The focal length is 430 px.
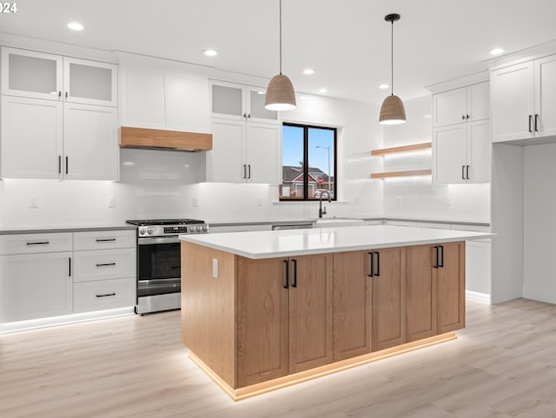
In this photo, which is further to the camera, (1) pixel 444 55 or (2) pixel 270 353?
(1) pixel 444 55

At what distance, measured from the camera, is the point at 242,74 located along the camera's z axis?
5.26 m

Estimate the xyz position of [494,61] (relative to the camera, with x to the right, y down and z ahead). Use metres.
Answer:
(2.39, -1.62, 4.68)

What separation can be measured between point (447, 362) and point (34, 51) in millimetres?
4560

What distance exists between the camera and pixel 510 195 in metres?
5.01

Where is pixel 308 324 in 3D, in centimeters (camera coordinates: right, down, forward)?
(19, 74, 274)

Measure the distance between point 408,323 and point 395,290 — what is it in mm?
317

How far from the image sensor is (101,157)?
176 inches

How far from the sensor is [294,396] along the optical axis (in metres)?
2.58

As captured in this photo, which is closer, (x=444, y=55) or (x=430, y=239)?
(x=430, y=239)

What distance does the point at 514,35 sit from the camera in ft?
13.1

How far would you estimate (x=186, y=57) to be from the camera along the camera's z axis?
15.3 feet

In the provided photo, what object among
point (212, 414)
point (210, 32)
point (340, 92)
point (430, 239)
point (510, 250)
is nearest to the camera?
point (212, 414)

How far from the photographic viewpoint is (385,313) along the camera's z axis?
10.1 ft

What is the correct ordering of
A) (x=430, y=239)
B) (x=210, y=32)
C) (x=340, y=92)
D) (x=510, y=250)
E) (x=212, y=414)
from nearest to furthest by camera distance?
(x=212, y=414) < (x=430, y=239) < (x=210, y=32) < (x=510, y=250) < (x=340, y=92)

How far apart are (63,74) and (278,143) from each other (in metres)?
2.53

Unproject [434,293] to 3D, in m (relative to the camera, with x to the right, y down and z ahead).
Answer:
(1.24, 0.66, 3.37)

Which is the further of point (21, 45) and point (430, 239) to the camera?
point (21, 45)

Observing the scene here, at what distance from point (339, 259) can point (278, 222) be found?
2.51 meters

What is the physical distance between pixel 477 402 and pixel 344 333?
0.87 meters

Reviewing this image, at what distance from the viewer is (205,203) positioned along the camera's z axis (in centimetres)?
543

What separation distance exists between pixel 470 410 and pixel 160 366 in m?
2.03

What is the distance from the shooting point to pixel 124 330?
3923mm
